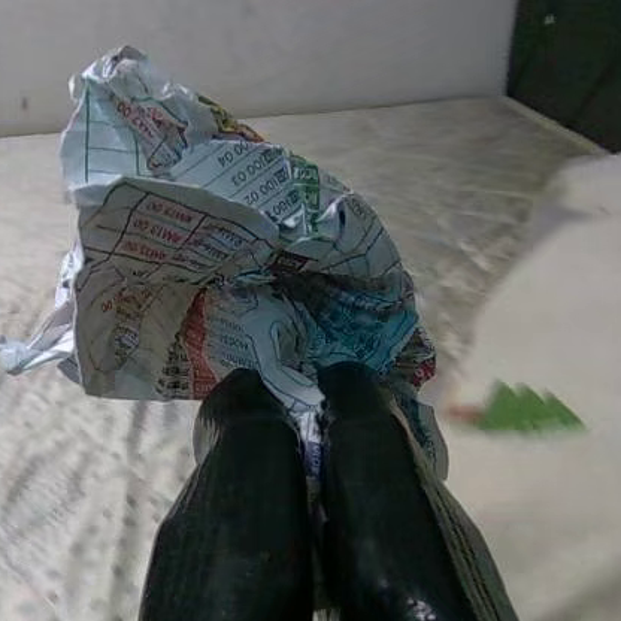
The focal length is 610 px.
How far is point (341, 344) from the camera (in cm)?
11.1
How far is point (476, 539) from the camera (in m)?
0.07
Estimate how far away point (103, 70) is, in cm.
8.6
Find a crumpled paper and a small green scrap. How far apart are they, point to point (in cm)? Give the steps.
Crumpled paper: pixel (224, 278), depth: about 10.4 cm
Small green scrap: pixel (518, 405), depth: about 26.4 cm
Gap across the image: about 12.7 cm
Depth gap = 26.4 - 10.4 = 16.0 cm
Straight-line distance = sqrt(gap across the image^2 + depth gap^2) = sqrt(12.7^2 + 16.0^2) = 20.4 cm
